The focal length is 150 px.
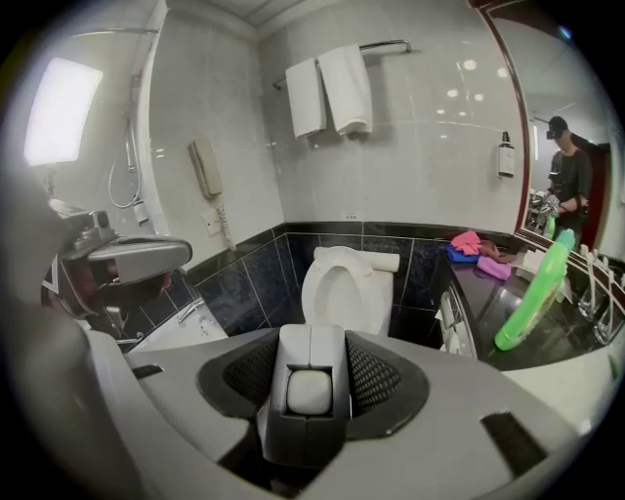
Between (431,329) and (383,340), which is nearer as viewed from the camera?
(383,340)

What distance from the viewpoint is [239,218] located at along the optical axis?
1.953 ft

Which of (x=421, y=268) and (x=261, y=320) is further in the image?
(x=261, y=320)

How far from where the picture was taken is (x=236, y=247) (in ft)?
1.958

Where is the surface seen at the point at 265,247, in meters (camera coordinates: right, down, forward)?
(-0.254, -0.019, 0.745)

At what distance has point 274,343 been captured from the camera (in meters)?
0.094

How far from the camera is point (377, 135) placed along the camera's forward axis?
0.453m

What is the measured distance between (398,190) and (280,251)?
0.681 metres

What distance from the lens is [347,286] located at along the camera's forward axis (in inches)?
22.47

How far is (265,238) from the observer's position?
739 mm

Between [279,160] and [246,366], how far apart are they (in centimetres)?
83.8

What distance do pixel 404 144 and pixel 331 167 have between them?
31.3 centimetres

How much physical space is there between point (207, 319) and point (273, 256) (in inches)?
26.75

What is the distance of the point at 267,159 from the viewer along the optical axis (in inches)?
26.64

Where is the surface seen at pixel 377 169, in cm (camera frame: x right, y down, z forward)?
(25.2, -32.5, 51.4)

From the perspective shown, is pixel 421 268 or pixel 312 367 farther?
pixel 421 268

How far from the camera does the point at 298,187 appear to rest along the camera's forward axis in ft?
2.340

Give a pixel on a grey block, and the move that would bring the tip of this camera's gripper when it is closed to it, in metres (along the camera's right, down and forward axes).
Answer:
[311,382], offset (0.005, 0.026, -0.035)
